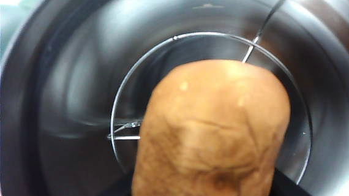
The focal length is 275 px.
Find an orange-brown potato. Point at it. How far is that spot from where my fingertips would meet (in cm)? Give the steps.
Where the fingertips would meet: at (203, 167), depth ~ 12.3 cm
Orange-brown potato: at (208, 157), depth ~ 7.8 cm
Forward = object depth - fingertip depth = 7.8 - 12.3 = -4.5 cm
Right of the fingertips ~ 0.1 cm
Down from the fingertips ~ -1.4 cm
Distance = sqrt(forward**2 + right**2 + down**2) = sqrt((-4.5)**2 + 0.1**2 + (-1.4)**2) = 4.7 cm
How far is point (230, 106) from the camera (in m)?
0.080
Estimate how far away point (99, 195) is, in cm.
8.9
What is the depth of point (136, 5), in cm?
12.7
